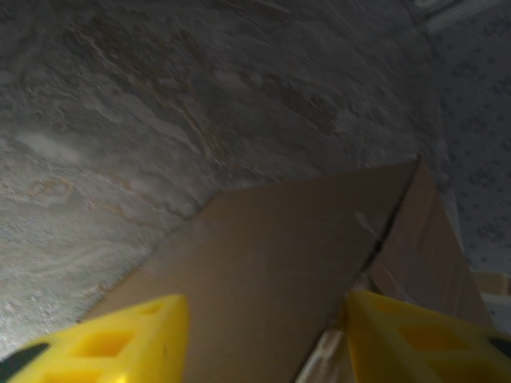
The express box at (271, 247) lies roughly 44 millimeters from the fingertips.
